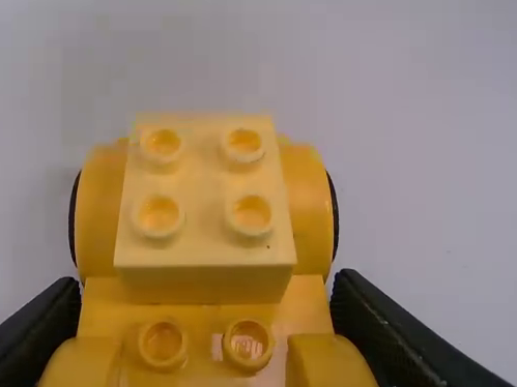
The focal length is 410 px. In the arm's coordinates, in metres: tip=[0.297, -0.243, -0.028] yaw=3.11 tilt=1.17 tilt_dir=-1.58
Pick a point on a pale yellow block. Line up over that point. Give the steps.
Pale yellow block: pixel (204, 171)
Where the gripper would land: (204, 296)
Gap right in the image ≈ 0.002 m
Gap up in the image ≈ 0.015 m
Image right, in the arm's axes = (cos(yaw), sin(yaw)) = (cos(3.11), sin(3.11)) = (-1.000, 0.032)
Image up, in the arm's axes = (-sin(yaw), cos(yaw)) = (-0.032, -1.000)
Move = gap right × image right + gap up × image up = 0.002 × (-1.000, 0.032) + 0.015 × (-0.032, -1.000) = (-0.002, -0.015) m
Goal = tip + move = (0.297, -0.243) + (-0.002, -0.015) = (0.295, -0.258) m
Distance to move = √((-0.002)² + (-0.015)²) = 0.015 m
Lined up before moving (within 0.02 m)? 0.015 < 0.02, so yes
